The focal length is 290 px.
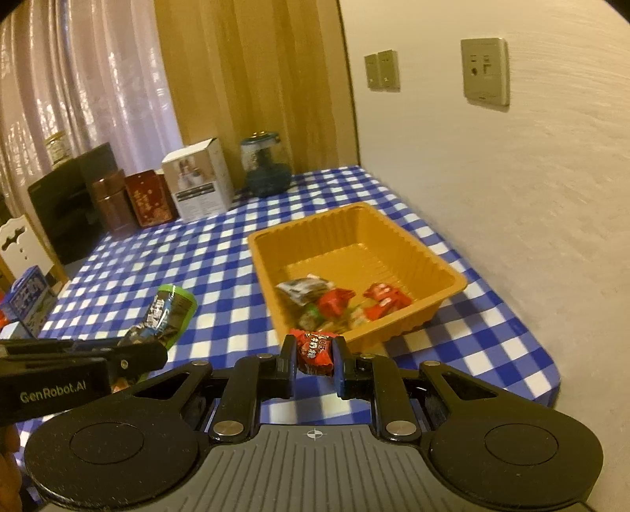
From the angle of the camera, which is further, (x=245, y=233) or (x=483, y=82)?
(x=245, y=233)

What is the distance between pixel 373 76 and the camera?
550 mm

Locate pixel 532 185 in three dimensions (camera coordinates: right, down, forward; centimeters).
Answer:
(23.9, -9.5, 24.6)

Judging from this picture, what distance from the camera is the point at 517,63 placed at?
0.629 feet

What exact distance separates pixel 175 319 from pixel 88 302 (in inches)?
19.67

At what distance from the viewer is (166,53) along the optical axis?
0.555m

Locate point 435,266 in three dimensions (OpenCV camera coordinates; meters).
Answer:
(0.146, -0.007, 0.331)

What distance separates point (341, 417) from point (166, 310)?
18.9cm

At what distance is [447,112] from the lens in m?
0.357

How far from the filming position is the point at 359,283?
1.382 feet

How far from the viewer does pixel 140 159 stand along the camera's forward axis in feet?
4.624

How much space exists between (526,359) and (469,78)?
0.346 metres

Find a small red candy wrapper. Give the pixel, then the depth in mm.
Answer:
(315, 349), 128 mm

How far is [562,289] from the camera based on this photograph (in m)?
0.229

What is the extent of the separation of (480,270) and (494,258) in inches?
1.71

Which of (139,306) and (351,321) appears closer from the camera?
(351,321)

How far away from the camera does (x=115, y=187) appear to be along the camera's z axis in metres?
0.654

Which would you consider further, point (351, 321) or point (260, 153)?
point (260, 153)
